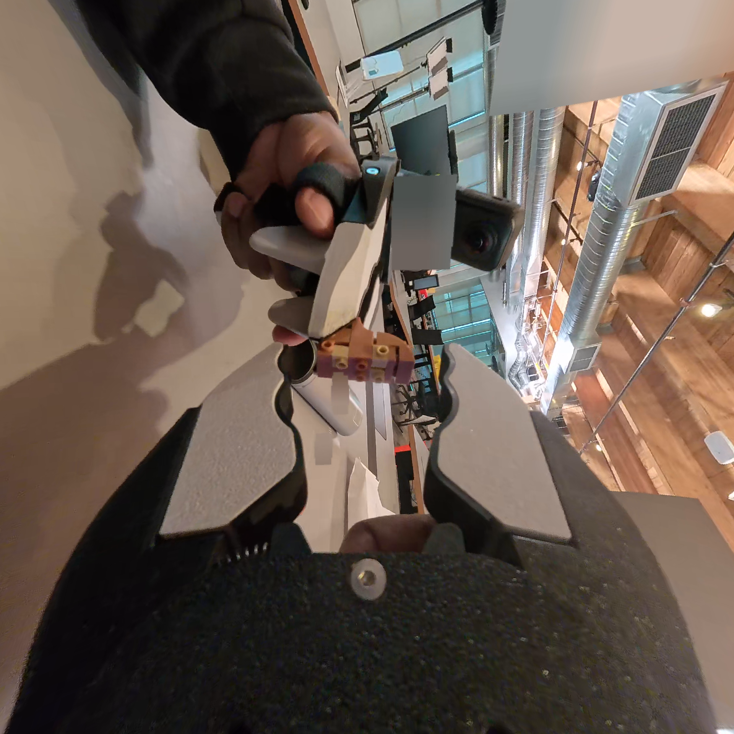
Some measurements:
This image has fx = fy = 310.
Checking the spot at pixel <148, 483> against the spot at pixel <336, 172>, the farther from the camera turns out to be the spot at pixel <336, 172>.
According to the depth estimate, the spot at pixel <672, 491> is 347cm from the camera.
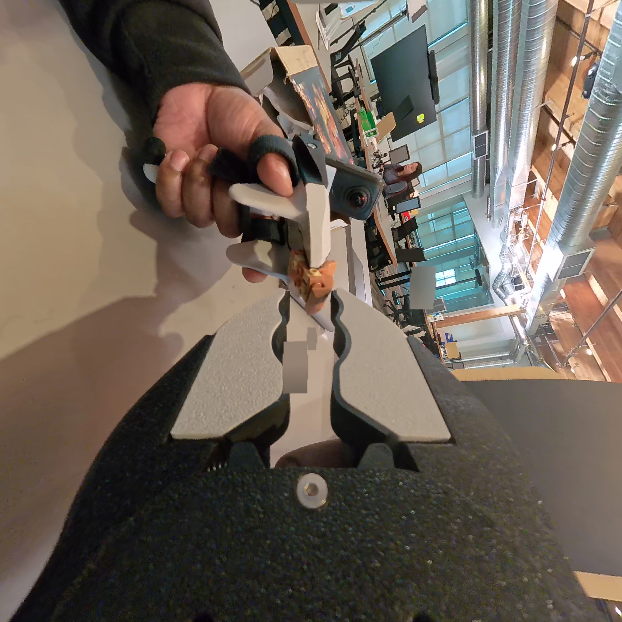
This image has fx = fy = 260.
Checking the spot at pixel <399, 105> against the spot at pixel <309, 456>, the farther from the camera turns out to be the spot at pixel <399, 105>.
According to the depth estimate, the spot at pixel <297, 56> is 41cm from the camera.
